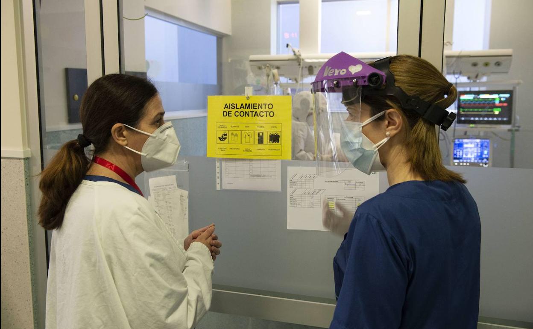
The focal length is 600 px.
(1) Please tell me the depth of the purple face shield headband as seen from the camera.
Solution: around 1.18 metres
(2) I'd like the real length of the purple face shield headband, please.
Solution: around 0.28 metres
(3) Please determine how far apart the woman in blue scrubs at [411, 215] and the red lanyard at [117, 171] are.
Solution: around 0.63 metres
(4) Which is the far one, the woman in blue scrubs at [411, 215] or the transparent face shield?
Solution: the transparent face shield
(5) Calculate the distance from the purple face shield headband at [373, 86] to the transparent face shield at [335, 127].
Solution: around 0.17 metres
